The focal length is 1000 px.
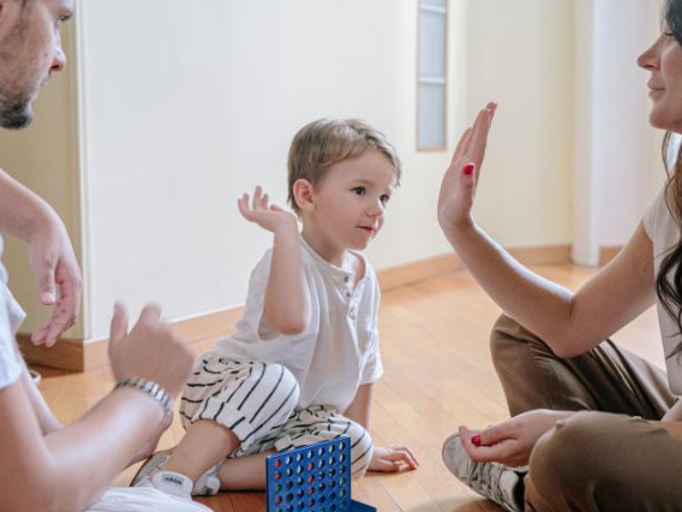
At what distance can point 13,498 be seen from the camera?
806 mm

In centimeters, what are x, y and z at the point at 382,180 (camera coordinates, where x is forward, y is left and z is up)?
(191, -8, 14)

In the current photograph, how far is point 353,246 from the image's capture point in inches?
74.4

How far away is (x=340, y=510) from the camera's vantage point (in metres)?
1.53

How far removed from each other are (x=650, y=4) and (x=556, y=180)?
94cm

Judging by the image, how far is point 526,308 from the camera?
5.30ft

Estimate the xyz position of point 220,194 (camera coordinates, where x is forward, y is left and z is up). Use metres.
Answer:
(3.09, 0.37, 0.19)

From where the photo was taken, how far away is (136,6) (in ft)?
9.01

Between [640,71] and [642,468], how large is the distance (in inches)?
158

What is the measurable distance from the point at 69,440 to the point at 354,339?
3.42ft

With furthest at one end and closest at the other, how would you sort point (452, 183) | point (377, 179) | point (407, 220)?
point (407, 220)
point (377, 179)
point (452, 183)

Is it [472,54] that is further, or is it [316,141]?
[472,54]

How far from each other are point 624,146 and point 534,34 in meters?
0.71

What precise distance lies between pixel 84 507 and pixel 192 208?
82.9 inches

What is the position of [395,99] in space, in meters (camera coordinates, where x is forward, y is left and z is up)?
(4.11, -0.22, 0.64)

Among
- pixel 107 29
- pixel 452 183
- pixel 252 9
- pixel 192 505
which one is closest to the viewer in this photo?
pixel 192 505

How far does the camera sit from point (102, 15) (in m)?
2.64

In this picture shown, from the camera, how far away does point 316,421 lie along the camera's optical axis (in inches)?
69.9

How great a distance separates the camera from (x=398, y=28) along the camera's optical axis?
4.10 meters

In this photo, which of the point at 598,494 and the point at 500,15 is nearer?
the point at 598,494

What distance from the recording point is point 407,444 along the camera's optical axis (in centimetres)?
203

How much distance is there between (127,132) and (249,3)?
0.70 metres

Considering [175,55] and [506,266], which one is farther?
[175,55]
